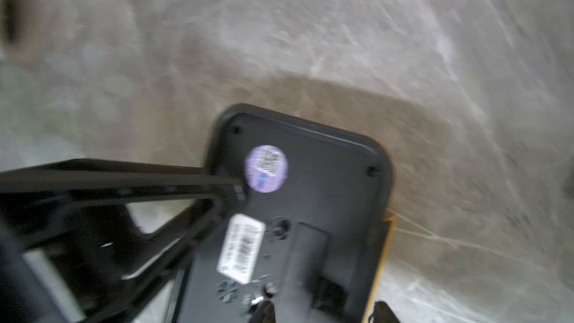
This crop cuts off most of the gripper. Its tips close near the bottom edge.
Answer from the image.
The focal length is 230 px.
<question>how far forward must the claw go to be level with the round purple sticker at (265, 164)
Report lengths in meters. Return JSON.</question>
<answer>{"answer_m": 0.049}</answer>
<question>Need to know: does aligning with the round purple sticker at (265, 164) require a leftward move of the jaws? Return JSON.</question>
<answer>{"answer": true}</answer>
